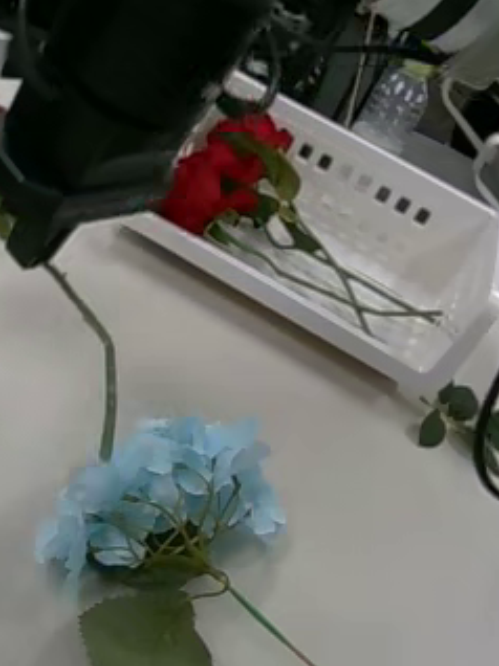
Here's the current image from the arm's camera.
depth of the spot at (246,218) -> Close to 34.0 inches.
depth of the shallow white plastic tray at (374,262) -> Close to 37.5 inches.
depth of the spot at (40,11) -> Close to 14.5 inches.
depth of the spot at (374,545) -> Close to 24.0 inches.
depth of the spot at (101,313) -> Close to 26.8 inches.
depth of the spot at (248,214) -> Close to 33.6 inches.
